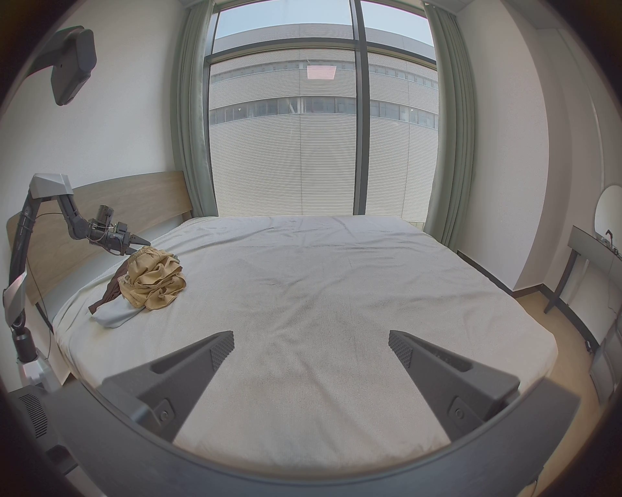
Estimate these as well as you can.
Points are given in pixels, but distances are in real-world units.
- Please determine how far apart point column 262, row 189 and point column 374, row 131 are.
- About 1.10 metres
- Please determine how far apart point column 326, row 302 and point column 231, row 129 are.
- About 1.67 metres
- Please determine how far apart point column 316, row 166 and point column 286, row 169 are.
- About 0.26 metres
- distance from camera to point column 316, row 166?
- About 1.41 metres
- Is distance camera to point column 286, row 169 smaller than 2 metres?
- Yes
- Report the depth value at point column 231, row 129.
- About 1.25 metres
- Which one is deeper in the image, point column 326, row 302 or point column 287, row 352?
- Point column 326, row 302
